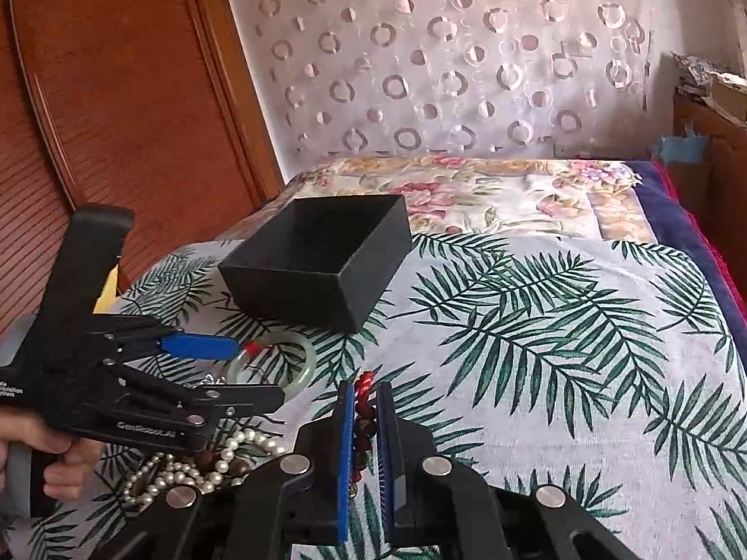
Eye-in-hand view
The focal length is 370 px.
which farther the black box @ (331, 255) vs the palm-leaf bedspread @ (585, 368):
The black box.
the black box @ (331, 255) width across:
157 mm.
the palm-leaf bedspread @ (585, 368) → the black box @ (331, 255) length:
263 mm.
